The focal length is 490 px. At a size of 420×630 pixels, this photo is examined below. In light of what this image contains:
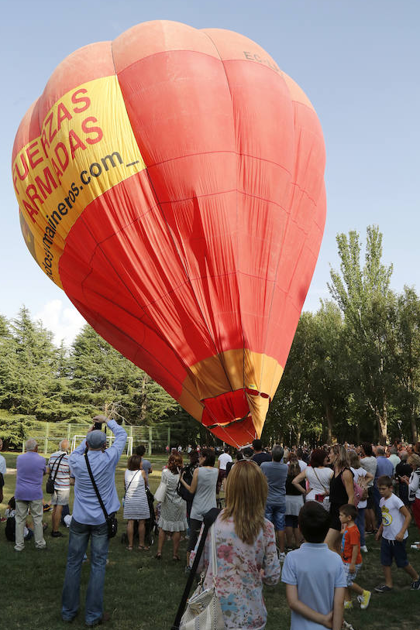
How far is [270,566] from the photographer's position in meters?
2.78

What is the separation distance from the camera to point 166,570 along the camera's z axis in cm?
643

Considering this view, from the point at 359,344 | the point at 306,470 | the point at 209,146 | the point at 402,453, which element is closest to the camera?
the point at 306,470

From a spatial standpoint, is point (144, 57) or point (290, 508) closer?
point (290, 508)

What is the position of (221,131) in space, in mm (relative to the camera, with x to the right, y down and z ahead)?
(192, -3155, 8536)

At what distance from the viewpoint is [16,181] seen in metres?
10.1

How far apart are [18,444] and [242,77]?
3532 centimetres

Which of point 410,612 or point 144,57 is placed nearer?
point 410,612

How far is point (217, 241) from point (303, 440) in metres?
42.2

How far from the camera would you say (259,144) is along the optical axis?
8730 millimetres

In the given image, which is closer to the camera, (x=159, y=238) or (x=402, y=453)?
(x=159, y=238)

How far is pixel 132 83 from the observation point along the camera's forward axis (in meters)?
8.84

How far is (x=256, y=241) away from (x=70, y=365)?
1666 inches

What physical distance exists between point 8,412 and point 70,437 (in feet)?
35.1

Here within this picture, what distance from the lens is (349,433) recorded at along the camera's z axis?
157ft

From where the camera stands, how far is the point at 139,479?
7458 mm

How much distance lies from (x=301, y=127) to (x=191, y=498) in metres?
7.37

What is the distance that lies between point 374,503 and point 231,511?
7424mm

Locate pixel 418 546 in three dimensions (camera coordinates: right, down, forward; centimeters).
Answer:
(333, 370, 784)

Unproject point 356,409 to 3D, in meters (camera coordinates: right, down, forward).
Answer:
(11.18, 7.23, 37.49)

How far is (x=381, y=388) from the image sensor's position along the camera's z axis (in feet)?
97.5

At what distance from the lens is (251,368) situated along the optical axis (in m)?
8.37

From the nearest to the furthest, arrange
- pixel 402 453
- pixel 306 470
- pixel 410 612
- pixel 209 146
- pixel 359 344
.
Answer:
pixel 410 612 → pixel 306 470 → pixel 209 146 → pixel 402 453 → pixel 359 344
